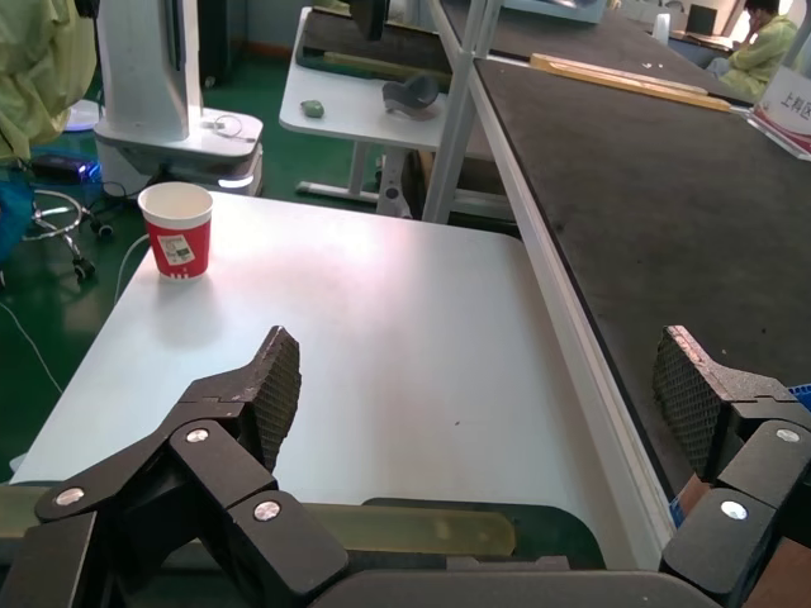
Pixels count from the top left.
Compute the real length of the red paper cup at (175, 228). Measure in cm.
Approximately 12.1 cm.
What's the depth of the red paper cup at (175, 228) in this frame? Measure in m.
Approximately 0.659 m.
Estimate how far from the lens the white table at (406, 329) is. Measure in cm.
Approximately 74.1 cm.
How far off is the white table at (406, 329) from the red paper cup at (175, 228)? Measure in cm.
Approximately 31.0 cm.
